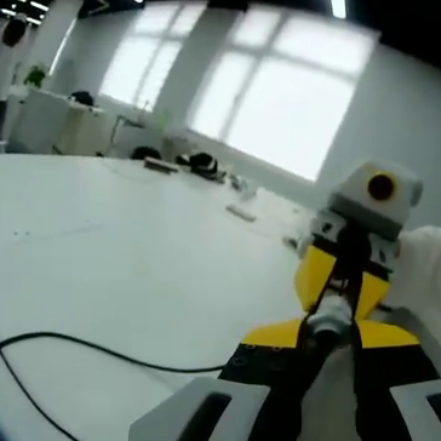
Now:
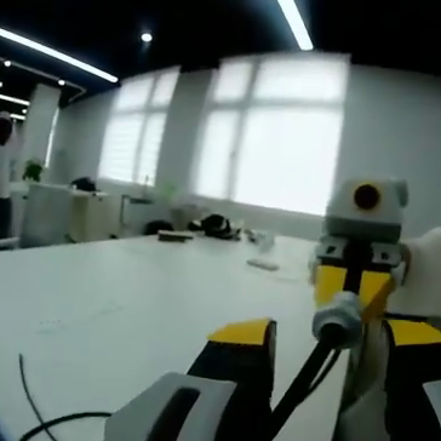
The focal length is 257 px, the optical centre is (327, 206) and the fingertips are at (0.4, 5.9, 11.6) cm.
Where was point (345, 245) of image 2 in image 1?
[342, 227]
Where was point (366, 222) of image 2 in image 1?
[372, 211]
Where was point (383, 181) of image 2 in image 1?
[401, 176]
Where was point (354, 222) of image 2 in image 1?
[360, 207]
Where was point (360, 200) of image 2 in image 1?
[373, 189]
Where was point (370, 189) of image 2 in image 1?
[386, 181]
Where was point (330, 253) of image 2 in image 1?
[325, 232]
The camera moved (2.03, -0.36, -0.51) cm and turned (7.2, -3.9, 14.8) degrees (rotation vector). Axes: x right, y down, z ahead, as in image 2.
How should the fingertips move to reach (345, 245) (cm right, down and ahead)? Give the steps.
Match in image 1: (342, 227)
Lens distortion: small
Corrected for the turn = (342, 227) rotated by (-7.2, 3.9, -14.8) degrees = (369, 253)
Parallax in x = 369 − 345 = 24 px
Pixels from centre = 369 − 327 = 42 px
Depth = (focal length × move right − pixels from centre × move ahead) ÷ parallax = (257 × 2.03 − 42 × (-0.51)) ÷ 24 = (521.71 − (-21.42)) ÷ 24 = 543.13 ÷ 24 = 22.6 cm
Right of the camera = (x − centre x) × depth ÷ focal length = (345 − 327) × 22.6 ÷ 257 = 1.6 cm
Down from the camera = (y − centre y) × depth ÷ focal length = (245 − 206) × 22.6 ÷ 257 = 3.4 cm
From the fingertips = (right, down, depth) − fingertips = (1.6, 3.4, 22.6) − (0.4, 5.9, 11.6) = (1.2, -2.5, 11.0) cm
Is that point where the fingertips would close? no
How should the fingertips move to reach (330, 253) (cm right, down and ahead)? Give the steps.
Match in image 1: (325, 232)
Lens distortion: small
Corrected for the turn = (325, 232) rotated by (-7.2, 3.9, -14.8) degrees = (354, 262)
Parallax in x = 354 − 330 = 24 px
Pixels from centre = 354 − 327 = 27 px
Depth = (focal length × move right − pixels from centre × move ahead) ÷ parallax = (257 × 2.03 − 27 × (-0.51)) ÷ 24 = (521.71 − (-13.77)) ÷ 24 = 535.48 ÷ 24 = 22.3 cm
Right of the camera = (x − centre x) × depth ÷ focal length = (330 − 327) × 22.3 ÷ 257 = 0.3 cm
Down from the camera = (y − centre y) × depth ÷ focal length = (253 − 206) × 22.3 ÷ 257 = 4.1 cm
From the fingertips = (right, down, depth) − fingertips = (0.3, 4.1, 22.3) − (0.4, 5.9, 11.6) = (-0.1, -1.8, 10.7) cm
Is that point where the fingertips would close? no
